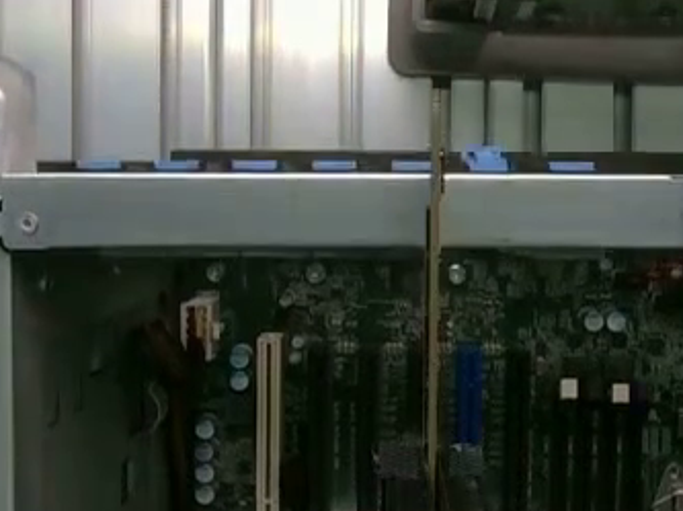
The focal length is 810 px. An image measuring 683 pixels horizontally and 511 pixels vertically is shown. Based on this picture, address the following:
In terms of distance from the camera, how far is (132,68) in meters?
0.355

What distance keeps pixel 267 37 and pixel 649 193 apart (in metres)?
0.214

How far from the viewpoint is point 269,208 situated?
0.187m

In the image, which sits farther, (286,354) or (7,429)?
(286,354)

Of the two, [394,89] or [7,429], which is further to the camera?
[394,89]

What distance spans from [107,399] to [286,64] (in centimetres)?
16.3

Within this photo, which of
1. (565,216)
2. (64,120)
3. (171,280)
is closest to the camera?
(565,216)

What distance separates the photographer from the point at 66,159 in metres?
0.359

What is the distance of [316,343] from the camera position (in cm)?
33.7

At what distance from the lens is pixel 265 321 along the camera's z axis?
0.340m

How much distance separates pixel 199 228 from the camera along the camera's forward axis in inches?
7.39

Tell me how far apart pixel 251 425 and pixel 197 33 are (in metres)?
0.170

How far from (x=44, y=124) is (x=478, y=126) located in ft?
0.626

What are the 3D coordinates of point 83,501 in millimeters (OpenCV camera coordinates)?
(-77, 73, 247)

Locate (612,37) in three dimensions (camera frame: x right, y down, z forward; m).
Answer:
(0.113, -0.090, 0.327)

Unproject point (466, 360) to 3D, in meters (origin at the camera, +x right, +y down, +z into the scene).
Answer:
(0.051, 0.043, 0.330)

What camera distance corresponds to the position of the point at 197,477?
0.339m

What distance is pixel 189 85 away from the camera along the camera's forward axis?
0.354 m

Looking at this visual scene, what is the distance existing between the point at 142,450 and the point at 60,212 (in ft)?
0.465

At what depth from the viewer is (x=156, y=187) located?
0.617ft

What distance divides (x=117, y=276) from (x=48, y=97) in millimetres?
128

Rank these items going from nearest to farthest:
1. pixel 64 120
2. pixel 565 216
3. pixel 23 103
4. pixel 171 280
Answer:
pixel 565 216 < pixel 23 103 < pixel 171 280 < pixel 64 120

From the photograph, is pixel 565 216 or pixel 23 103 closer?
pixel 565 216
